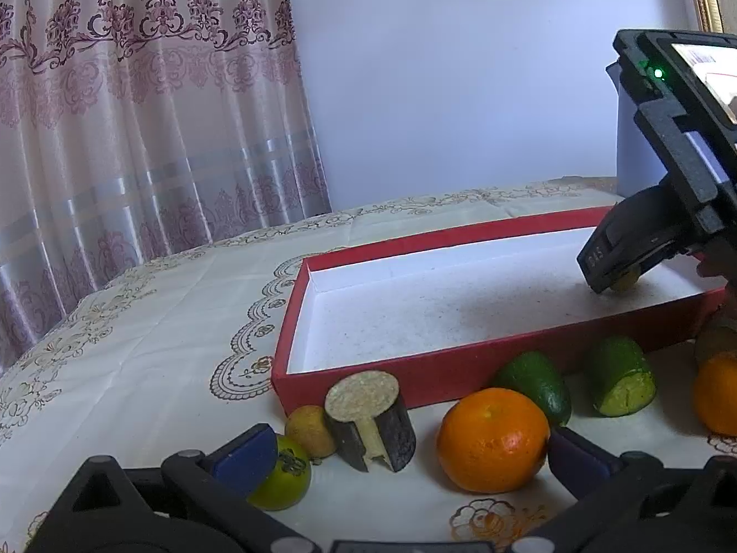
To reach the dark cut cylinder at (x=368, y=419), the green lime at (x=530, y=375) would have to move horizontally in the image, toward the left.
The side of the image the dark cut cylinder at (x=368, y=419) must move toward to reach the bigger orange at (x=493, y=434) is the right.
